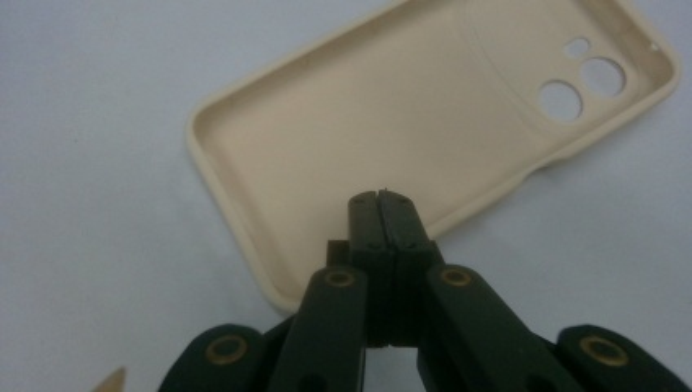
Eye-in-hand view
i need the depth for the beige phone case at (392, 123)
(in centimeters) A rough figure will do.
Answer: Roughly 13 cm from the viewpoint.
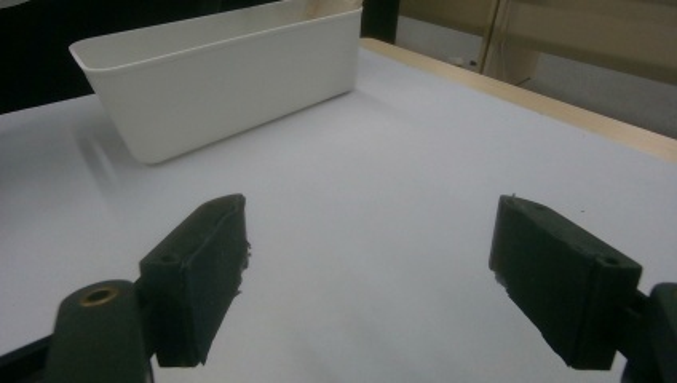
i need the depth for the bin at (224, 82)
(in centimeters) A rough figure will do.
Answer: Roughly 31 cm from the viewpoint.
